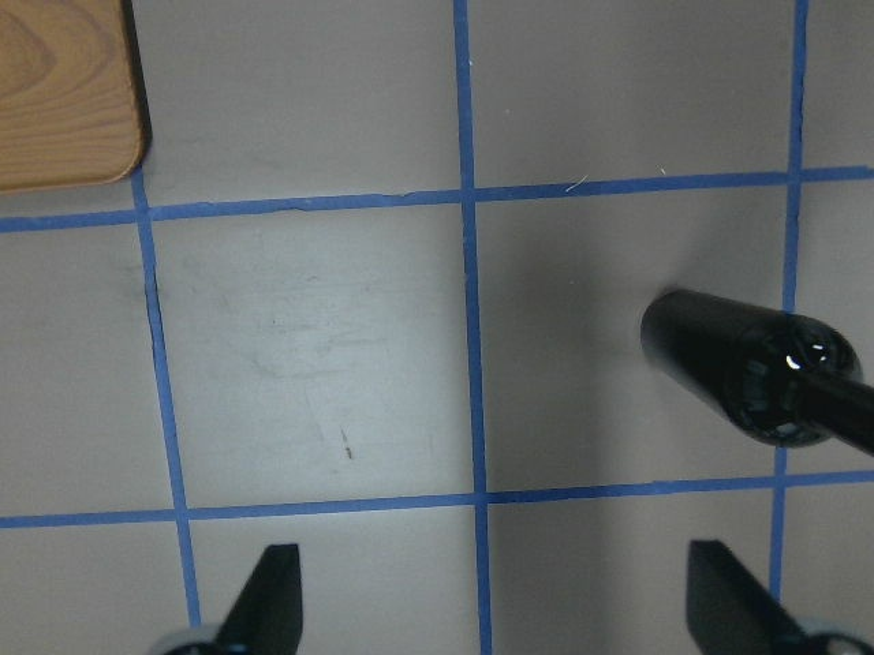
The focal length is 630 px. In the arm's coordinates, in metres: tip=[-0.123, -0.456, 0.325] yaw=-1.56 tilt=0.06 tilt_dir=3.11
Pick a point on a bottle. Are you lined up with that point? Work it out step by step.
Bottle: pixel (781, 374)
Going straight down, the gripper lands at: (458, 333)
Offset right in the picture: about 0.160 m
Offset up in the picture: about 0.006 m (as if seen from straight overhead; perspective puts the point's pixel below the landing spot)
Picture right, in the arm's axes = (cos(yaw), sin(yaw)) = (cos(-1.56), sin(-1.56)) = (0.011, -1.000)
Picture up, in the arm's axes = (-sin(yaw), cos(yaw)) = (1.000, 0.011)
Move = offset right * picture right + offset up * picture up = 0.160 * (0.011, -1.000) + 0.006 * (1.000, 0.011) = (0.008, -0.160) m
Target = tip + move = (-0.123, -0.456) + (0.008, -0.160) = (-0.115, -0.616) m
Length of the move = sqrt(0.008^2 + (-0.160)^2) = 0.160 m
Lined up (within 0.02 m)? 0.160 >= 0.02, so no
